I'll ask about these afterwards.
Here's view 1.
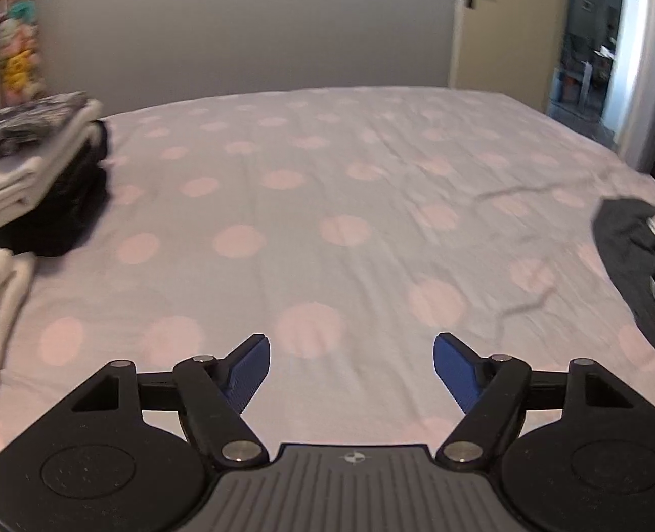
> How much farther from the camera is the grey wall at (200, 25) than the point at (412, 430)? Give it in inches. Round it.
~49 inches.
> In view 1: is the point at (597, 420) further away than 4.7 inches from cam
No.
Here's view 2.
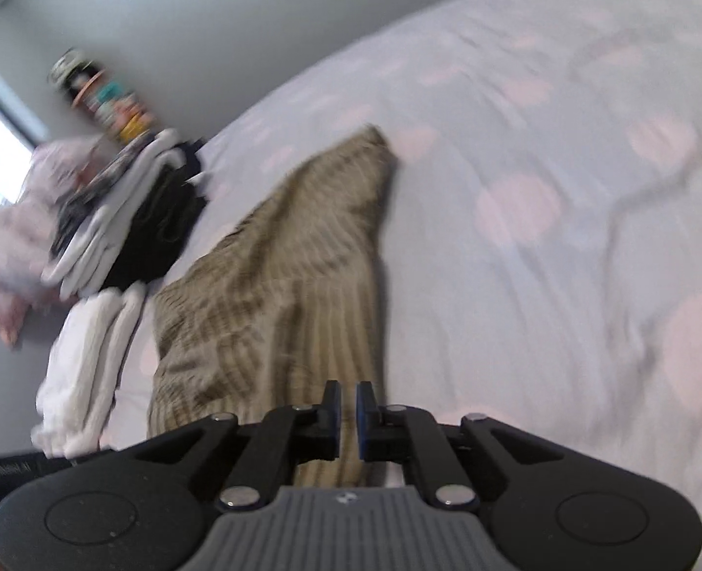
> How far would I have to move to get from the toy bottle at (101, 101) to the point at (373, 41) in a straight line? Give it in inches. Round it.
~65 inches.
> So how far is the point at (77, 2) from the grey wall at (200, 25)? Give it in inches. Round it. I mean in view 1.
~29 inches.
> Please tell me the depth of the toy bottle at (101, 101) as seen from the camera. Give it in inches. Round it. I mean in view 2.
~60 inches.
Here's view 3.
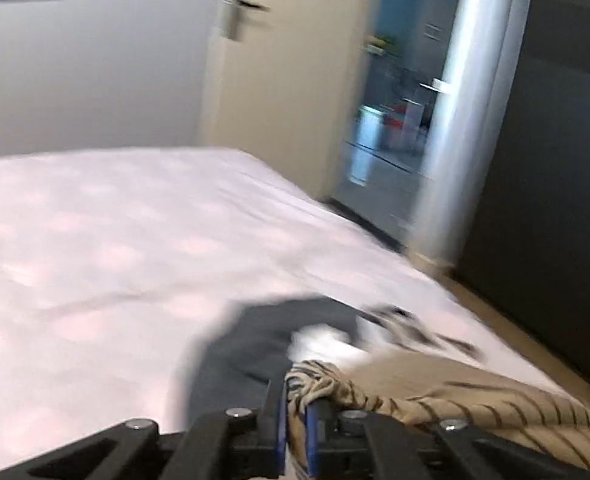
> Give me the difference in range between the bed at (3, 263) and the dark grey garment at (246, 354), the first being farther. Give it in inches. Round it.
~5 inches.
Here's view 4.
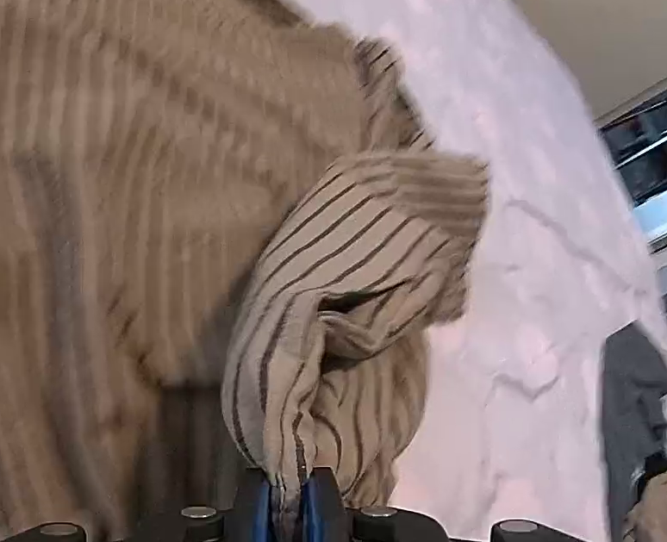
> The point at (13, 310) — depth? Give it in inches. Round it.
~8 inches.
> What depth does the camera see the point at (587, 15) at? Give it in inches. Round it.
~80 inches.
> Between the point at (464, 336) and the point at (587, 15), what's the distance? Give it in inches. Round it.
~79 inches.
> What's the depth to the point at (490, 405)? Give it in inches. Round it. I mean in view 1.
~3 inches.
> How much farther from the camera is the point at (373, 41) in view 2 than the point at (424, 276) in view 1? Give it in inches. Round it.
16 inches.
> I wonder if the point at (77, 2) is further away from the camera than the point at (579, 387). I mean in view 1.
Yes.
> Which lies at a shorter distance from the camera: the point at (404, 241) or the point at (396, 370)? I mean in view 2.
The point at (396, 370).
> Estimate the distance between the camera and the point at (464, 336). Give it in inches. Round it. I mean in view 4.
~19 inches.
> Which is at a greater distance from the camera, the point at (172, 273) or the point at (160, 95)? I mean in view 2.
The point at (160, 95).
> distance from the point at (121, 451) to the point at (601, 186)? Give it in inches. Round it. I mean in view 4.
~42 inches.
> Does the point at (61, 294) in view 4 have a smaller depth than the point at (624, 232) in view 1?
Yes.
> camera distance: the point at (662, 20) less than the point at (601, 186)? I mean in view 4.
No.
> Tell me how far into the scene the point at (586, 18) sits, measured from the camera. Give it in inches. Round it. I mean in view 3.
~48 inches.
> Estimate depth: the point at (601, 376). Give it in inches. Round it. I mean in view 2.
~6 inches.
